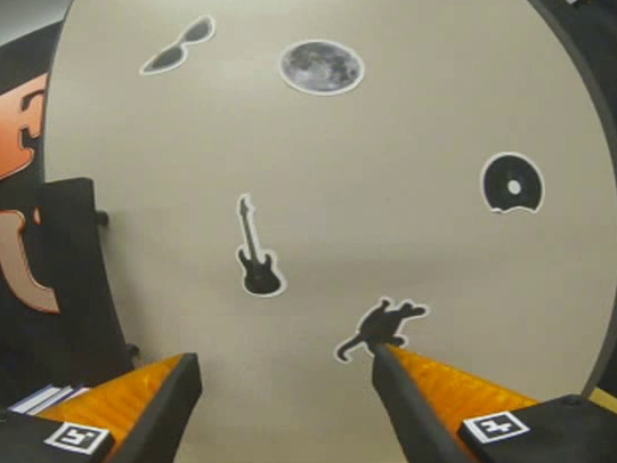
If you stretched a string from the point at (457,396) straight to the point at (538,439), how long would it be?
4.1 cm
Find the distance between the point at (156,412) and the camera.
9.7 cm
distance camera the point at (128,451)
7.2 cm
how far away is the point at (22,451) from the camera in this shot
5.2 cm
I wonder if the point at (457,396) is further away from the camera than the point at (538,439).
yes
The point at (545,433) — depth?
6.7 cm
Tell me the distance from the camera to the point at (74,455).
5.8 cm
